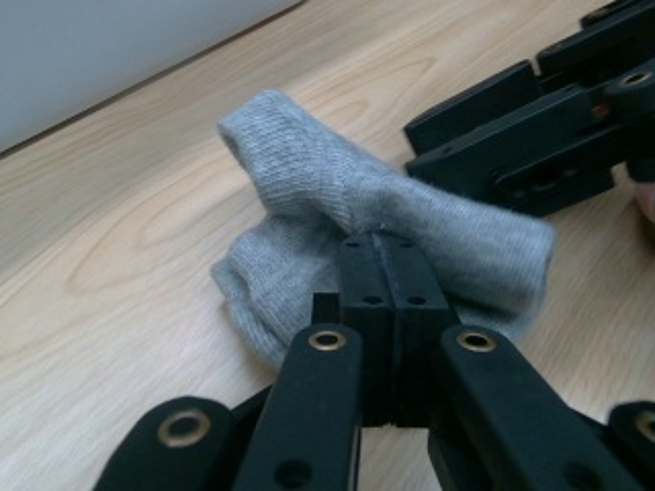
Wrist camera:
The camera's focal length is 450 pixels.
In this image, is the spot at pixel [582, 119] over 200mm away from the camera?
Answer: No.
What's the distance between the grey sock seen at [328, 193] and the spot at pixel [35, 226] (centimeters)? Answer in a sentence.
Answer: The estimated distance from the spot at pixel [35, 226] to the grey sock seen at [328, 193] is 9.9cm.
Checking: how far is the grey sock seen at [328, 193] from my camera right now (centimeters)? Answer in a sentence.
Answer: From where the picture was taken, the grey sock seen at [328, 193] is about 9.0cm away.
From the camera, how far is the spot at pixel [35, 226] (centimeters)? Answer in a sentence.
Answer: Relative to the camera, the spot at pixel [35, 226] sits at a depth of 13.4cm.
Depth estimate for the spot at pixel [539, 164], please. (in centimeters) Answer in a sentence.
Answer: In this image, the depth of the spot at pixel [539, 164] is roughly 10.6cm.
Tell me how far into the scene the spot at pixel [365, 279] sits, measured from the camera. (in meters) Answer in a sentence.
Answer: Seen from the camera, the spot at pixel [365, 279] lies at a depth of 0.078m.
